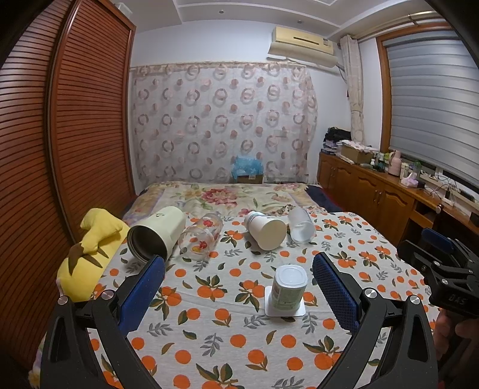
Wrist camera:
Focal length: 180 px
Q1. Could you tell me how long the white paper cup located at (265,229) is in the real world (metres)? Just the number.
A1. 0.096

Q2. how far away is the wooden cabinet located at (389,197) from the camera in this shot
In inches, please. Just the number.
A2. 44.4

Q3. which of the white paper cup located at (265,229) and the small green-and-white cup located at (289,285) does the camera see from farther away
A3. white paper cup

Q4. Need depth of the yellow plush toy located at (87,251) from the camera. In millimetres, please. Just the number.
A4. 400

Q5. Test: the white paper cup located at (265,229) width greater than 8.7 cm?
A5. No

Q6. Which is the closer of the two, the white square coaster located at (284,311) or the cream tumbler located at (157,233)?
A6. white square coaster

